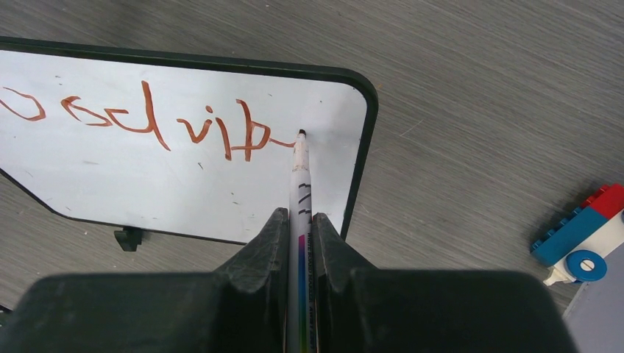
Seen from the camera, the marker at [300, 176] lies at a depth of 15 centimetres.
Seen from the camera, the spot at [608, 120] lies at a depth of 32 centimetres.
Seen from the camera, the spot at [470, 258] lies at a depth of 34 centimetres.
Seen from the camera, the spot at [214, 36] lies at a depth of 33 centimetres.
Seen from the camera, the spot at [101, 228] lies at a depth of 35 centimetres.
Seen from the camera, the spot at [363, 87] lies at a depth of 15 centimetres.
